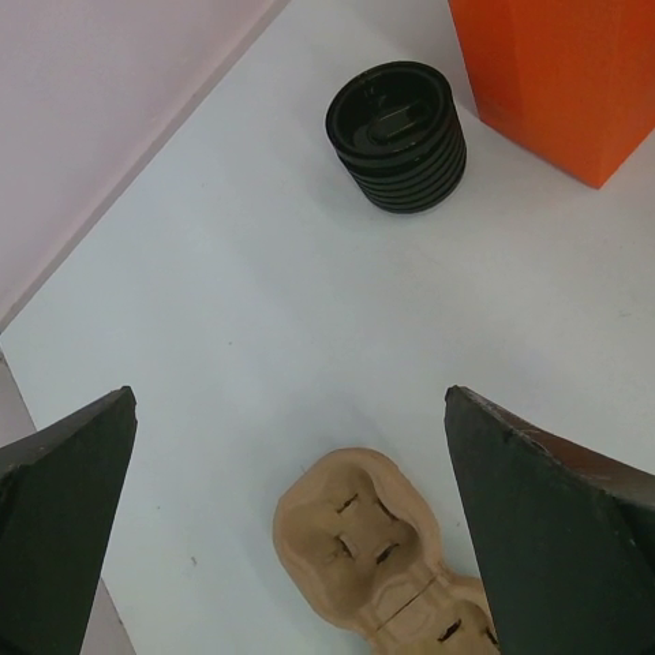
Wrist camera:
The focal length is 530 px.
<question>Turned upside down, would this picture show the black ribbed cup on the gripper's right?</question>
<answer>no</answer>
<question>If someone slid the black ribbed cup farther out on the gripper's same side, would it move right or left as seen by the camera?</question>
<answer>right</answer>
